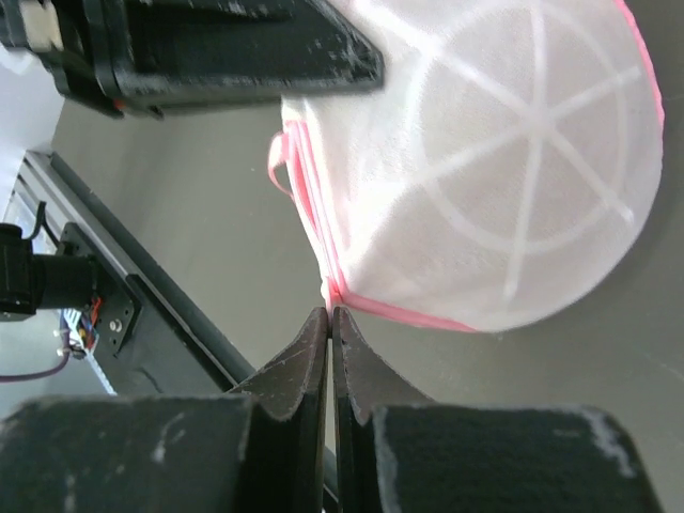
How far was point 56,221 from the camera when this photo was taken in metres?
0.577

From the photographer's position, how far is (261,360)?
35.7 cm

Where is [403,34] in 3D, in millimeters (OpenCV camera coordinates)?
(21, -76, 141)

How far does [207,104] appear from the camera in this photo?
0.482 ft

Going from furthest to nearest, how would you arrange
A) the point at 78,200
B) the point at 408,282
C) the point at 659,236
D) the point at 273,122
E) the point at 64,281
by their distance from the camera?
the point at 78,200 → the point at 64,281 → the point at 273,122 → the point at 659,236 → the point at 408,282

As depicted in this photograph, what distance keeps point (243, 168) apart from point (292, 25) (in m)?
0.262

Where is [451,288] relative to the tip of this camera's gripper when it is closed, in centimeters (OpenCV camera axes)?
(4.5, -1.0, 0.9)

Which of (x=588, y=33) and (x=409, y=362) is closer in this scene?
(x=588, y=33)

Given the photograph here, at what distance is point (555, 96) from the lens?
15.0 cm

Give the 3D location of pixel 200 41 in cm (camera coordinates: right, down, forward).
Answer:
(-4.2, -6.5, 12.3)

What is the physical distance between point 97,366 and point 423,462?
56.0 cm

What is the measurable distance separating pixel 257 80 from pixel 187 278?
1.070 ft

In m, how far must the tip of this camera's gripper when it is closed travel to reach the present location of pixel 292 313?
0.197

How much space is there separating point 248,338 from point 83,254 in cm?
28.2

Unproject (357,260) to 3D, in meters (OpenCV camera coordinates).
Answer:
(0.005, 0.000, 0.144)

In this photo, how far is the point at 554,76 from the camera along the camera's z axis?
149 millimetres

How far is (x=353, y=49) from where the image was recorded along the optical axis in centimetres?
13.7

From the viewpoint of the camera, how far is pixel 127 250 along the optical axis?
1.595ft

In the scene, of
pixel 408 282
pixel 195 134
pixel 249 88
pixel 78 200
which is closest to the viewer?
pixel 249 88

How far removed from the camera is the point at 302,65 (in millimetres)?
133

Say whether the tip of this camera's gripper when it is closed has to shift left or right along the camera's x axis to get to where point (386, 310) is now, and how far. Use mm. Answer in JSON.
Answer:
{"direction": "right", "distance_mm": 20}

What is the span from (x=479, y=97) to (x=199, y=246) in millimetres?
329

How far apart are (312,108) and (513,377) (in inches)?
7.65

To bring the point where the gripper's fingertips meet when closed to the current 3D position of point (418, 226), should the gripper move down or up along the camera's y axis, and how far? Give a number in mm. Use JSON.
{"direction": "up", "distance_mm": 32}

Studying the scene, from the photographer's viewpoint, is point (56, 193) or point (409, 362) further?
point (56, 193)

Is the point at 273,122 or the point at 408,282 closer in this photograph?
the point at 408,282

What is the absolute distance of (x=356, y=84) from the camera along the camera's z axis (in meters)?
0.139
